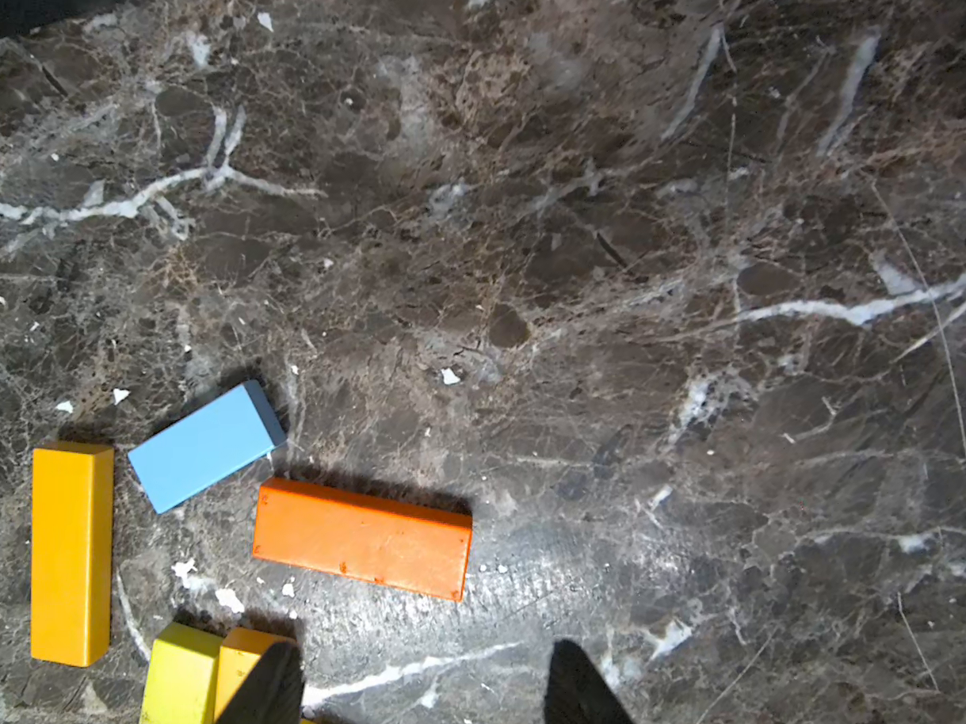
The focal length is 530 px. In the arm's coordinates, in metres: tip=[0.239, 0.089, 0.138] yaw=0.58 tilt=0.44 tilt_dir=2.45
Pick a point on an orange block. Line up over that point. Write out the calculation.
Orange block: at (396, 545)
Spot straight below the gripper: (464, 471)
Error right in the picture ≈ -0.026 m
Error up in the picture ≈ -0.026 m
Picture right, in the arm's axes = (cos(yaw), sin(yaw)) = (cos(0.58), sin(0.58)) = (0.836, 0.548)
Picture up, in the arm's axes = (-sin(yaw), cos(yaw)) = (-0.548, 0.836)
Move = error right × picture right + error up × picture up = -0.026 × (0.836, 0.548) + (-0.026) × (-0.548, 0.836) = (-0.007, -0.036) m
Target = tip + move = (0.239, 0.089) + (-0.007, -0.036) = (0.232, 0.053) m
Length of the move = √((-0.007)² + (-0.036)²) = 0.037 m
Lined up to begin with (within 0.02 m)? 0.037 ≥ 0.02, so no
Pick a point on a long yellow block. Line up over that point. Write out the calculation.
Long yellow block: at (74, 469)
Spot straight below the gripper: (464, 471)
Error right in the picture ≈ -0.169 m
Error up in the picture ≈ -0.002 m
Picture right, in the arm's axes = (cos(yaw), sin(yaw)) = (cos(0.58), sin(0.58)) = (0.836, 0.548)
Picture up, in the arm's axes = (-sin(yaw), cos(yaw)) = (-0.548, 0.836)
Move = error right × picture right + error up × picture up = -0.169 × (0.836, 0.548) + (-0.002) × (-0.548, 0.836) = (-0.140, -0.094) m
Target = tip + move = (0.239, 0.089) + (-0.140, -0.094) = (0.099, -0.005) m
Length of the move = √((-0.140)² + (-0.094)²) = 0.169 m
Lined up to begin with (within 0.02 m)? 0.169 ≥ 0.02, so no
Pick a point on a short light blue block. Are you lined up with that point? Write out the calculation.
Short light blue block: at (232, 429)
Spot straight below the gripper: (464, 471)
Error right in the picture ≈ -0.095 m
Error up in the picture ≈ 0.017 m
Picture right, in the arm's axes = (cos(yaw), sin(yaw)) = (cos(0.58), sin(0.58)) = (0.836, 0.548)
Picture up, in the arm's axes = (-sin(yaw), cos(yaw)) = (-0.548, 0.836)
Move = error right × picture right + error up × picture up = -0.095 × (0.836, 0.548) + 0.017 × (-0.548, 0.836) = (-0.089, -0.038) m
Target = tip + move = (0.239, 0.089) + (-0.089, -0.038) = (0.150, 0.051) m
Length of the move = √((-0.089)² + (-0.038)²) = 0.097 m
Lined up (within 0.02 m)? 0.097 ≥ 0.02, so no
